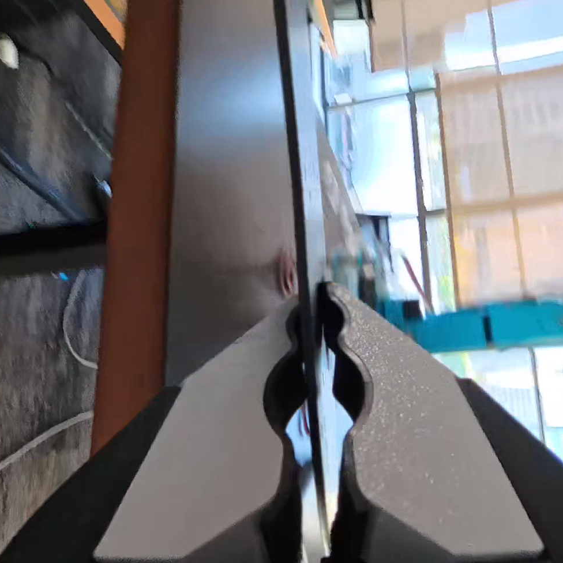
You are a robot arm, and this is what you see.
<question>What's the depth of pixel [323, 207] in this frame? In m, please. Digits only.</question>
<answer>0.197</answer>
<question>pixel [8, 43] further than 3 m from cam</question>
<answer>nope</answer>
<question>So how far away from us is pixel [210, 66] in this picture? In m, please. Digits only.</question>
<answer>0.274</answer>
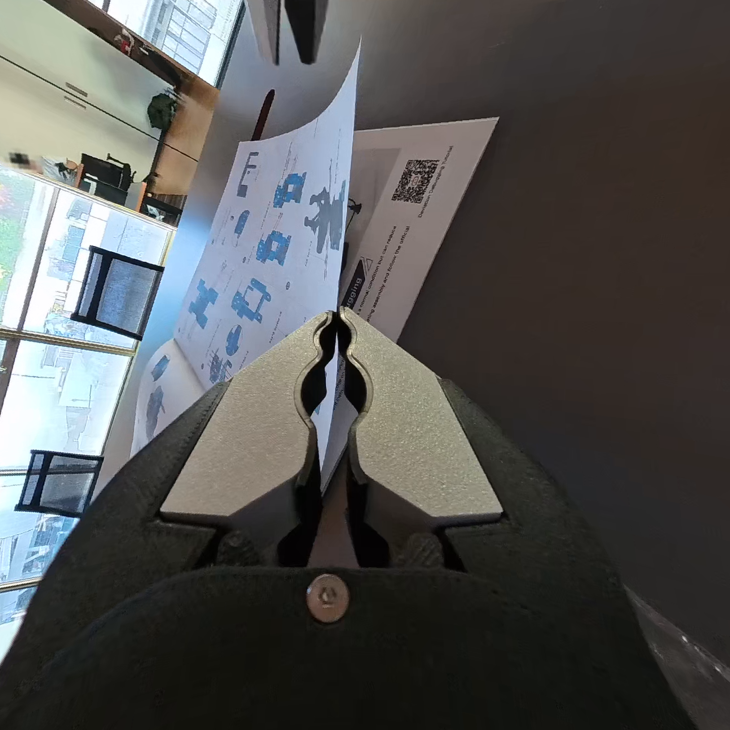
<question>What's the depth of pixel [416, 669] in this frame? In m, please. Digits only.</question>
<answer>0.047</answer>
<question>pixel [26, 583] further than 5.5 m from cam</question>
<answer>nope</answer>
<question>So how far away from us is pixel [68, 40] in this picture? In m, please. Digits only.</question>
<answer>1.744</answer>
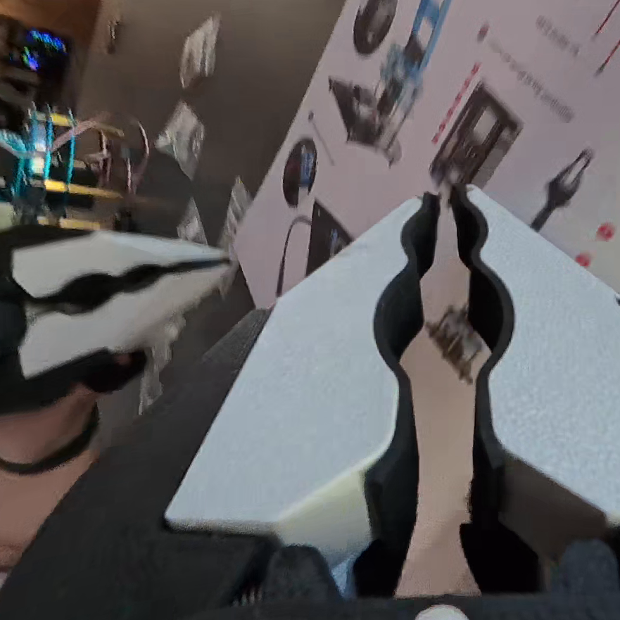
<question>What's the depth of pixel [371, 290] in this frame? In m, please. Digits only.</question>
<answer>0.100</answer>
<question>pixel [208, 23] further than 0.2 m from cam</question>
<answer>yep</answer>
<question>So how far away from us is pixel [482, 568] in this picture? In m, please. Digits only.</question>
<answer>0.165</answer>
